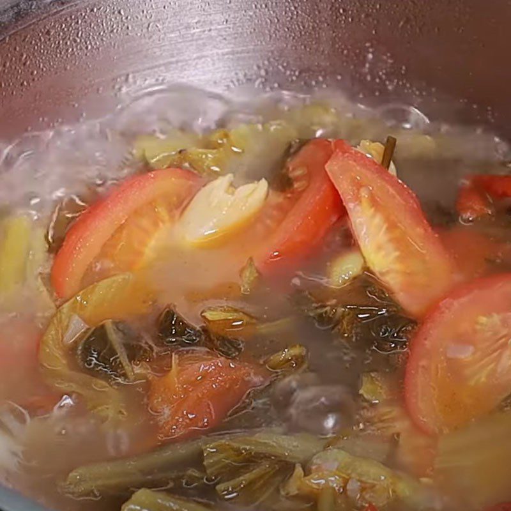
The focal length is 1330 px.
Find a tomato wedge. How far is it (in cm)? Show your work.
Location: (391, 230)
Endpoints: (336, 140), (434, 301)
Apparent size = sqrt((434 - 336)**2 + (301 - 140)**2) = 188 px
Physical size ~ 5.3 cm
Depth = focal length * physical size / apparent size = 1330 * 5.3 / 188 = 37.5 cm
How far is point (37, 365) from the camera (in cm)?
35.2
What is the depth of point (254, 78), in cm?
43.3
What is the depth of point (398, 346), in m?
0.355
